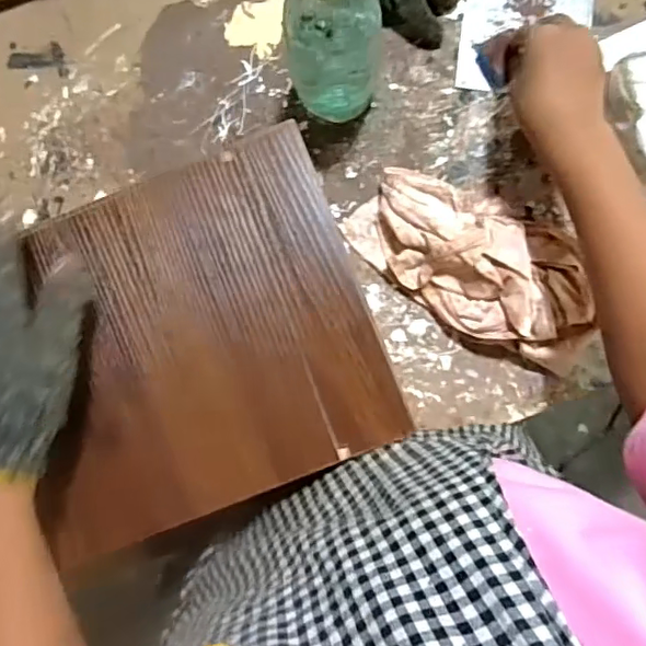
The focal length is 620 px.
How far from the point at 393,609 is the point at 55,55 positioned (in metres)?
0.64

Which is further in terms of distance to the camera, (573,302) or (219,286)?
(573,302)

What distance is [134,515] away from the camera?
42.4 centimetres

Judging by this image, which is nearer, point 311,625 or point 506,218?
point 311,625

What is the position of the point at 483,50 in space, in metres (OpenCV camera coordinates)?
(0.161, -0.276, 0.628)

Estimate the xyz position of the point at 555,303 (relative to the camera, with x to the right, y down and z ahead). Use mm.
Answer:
(208, -18, 576)

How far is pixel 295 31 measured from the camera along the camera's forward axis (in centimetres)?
49.4

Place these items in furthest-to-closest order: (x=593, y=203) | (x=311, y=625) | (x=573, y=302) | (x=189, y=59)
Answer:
(x=189, y=59), (x=573, y=302), (x=593, y=203), (x=311, y=625)

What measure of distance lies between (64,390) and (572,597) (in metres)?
0.28

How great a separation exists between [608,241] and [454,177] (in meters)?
0.20

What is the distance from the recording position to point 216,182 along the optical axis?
17.40 inches

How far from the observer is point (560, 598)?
248mm

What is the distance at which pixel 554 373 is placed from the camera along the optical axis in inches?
23.55

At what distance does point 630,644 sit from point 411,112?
0.53 meters

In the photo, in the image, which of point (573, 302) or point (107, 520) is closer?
point (107, 520)

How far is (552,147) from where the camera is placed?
501 mm

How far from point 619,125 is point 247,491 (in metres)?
0.42

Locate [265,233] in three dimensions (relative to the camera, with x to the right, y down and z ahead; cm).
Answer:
(-4.2, -6.4, 43.8)

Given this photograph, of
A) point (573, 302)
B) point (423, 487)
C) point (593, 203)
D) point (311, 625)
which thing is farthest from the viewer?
point (573, 302)

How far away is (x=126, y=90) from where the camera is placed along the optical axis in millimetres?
643

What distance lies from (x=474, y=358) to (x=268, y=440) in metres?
0.26

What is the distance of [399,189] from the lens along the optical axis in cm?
60.2

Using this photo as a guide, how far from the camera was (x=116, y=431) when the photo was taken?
0.43 meters
